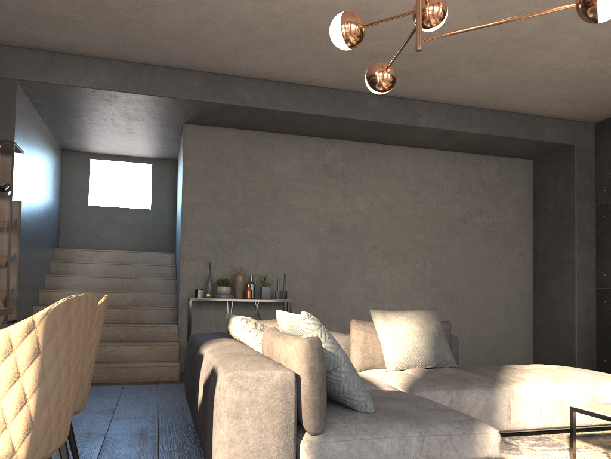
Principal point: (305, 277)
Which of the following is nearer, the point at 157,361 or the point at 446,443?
the point at 446,443

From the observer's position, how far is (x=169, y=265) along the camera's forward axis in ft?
22.4

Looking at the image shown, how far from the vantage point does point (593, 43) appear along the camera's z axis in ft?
14.8

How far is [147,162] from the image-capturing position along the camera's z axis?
290 inches

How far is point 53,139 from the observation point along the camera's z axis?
6.47m

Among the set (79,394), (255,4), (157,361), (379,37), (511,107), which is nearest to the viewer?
(79,394)

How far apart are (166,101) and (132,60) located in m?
0.47

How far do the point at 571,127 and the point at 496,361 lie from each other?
120 inches

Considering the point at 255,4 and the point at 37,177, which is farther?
the point at 37,177

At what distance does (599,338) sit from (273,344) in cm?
551

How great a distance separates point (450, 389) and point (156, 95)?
3886 mm

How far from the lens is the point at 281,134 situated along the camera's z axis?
617cm

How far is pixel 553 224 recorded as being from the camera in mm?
6727

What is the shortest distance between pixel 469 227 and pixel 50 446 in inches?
244

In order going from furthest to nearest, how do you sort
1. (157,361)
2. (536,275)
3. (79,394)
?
(536,275) → (157,361) → (79,394)

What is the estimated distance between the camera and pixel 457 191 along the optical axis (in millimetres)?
6782

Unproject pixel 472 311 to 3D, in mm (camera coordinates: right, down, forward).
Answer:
(2155, 427, 6786)

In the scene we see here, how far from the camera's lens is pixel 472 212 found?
6831 millimetres

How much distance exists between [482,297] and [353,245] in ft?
6.20

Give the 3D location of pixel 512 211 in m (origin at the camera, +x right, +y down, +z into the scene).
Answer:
(2.75, -0.88, 7.00)

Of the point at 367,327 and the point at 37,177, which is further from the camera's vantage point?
the point at 37,177

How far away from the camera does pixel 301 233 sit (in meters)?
6.20

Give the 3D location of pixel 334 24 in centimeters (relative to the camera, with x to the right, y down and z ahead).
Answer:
(15, -132, 275)
